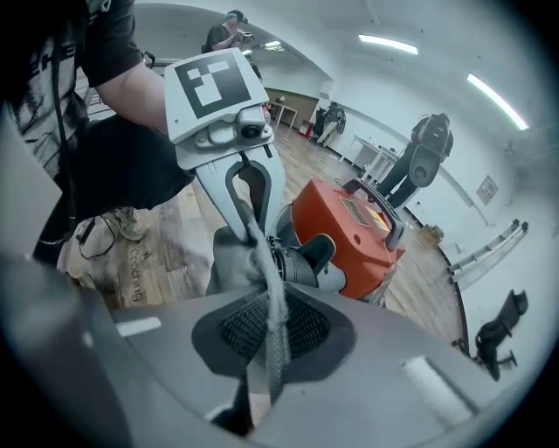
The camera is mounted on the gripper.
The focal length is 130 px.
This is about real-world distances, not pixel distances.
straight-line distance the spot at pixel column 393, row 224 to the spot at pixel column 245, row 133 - 0.219 m
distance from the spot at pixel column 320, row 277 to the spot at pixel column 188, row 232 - 0.585 m
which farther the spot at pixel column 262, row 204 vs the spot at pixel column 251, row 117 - the spot at pixel column 262, row 204
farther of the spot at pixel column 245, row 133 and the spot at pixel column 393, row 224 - the spot at pixel column 393, row 224
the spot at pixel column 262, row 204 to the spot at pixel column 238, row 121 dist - 0.090 m
